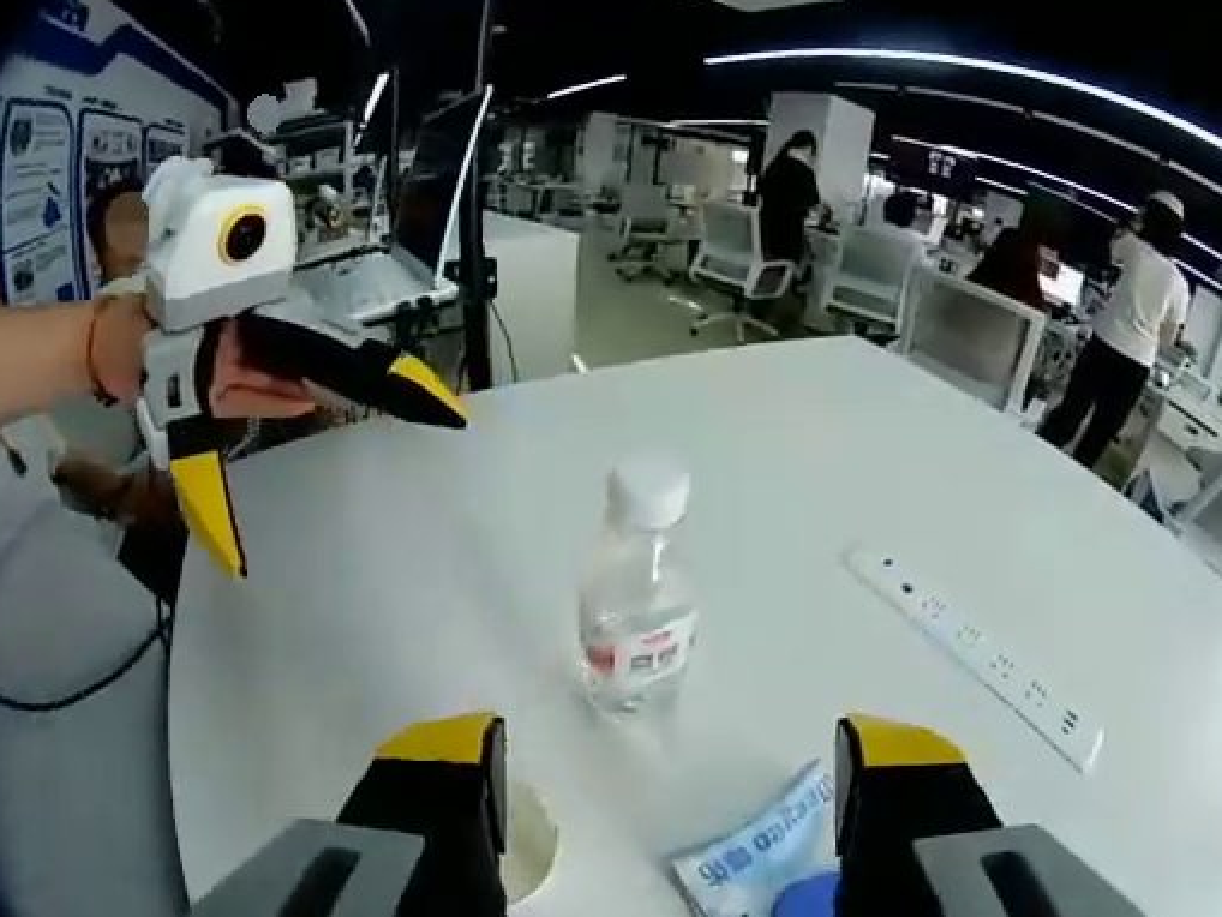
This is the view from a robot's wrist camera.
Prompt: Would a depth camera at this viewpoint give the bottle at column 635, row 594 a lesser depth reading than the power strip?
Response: Yes

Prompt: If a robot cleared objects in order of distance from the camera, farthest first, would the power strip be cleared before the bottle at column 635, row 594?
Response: Yes

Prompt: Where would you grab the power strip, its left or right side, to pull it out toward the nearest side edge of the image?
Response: Right

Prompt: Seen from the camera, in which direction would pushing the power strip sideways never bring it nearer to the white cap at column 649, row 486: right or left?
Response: Right

